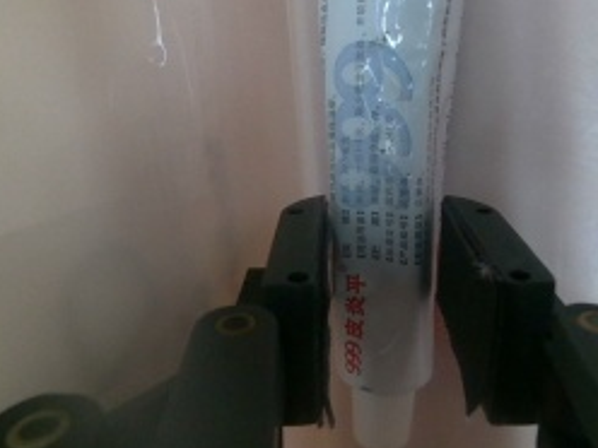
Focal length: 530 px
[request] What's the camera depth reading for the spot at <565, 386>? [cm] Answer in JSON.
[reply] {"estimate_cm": 6.3}
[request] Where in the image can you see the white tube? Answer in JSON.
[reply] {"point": [384, 198]}
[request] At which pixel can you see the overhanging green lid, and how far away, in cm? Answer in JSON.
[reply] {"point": null, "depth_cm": null}
